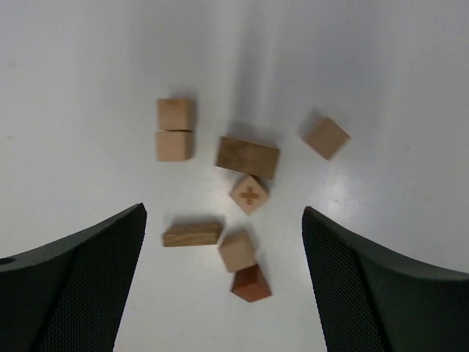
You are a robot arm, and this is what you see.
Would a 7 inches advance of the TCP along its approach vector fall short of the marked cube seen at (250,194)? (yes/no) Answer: No
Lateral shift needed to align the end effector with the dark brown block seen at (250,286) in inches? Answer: Right by 0.9 inches
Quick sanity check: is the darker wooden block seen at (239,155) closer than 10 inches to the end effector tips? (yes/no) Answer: Yes
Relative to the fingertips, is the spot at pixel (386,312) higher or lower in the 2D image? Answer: Lower
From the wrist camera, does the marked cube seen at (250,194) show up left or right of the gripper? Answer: Right
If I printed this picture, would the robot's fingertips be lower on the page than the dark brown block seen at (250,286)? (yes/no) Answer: No
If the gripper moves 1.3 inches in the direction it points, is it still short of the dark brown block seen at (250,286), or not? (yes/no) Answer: No
